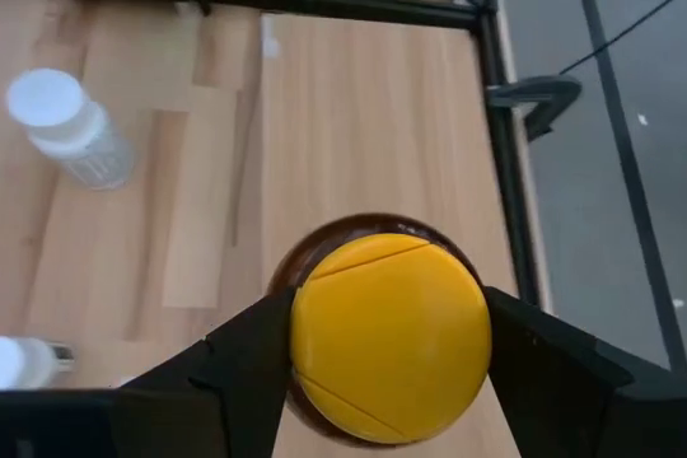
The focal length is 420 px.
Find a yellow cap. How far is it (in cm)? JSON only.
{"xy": [389, 337], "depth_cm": 9.1}
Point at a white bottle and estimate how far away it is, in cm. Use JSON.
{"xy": [51, 106], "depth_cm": 25.9}
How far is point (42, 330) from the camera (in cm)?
30.2
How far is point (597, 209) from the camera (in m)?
1.425
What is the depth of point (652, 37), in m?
1.771
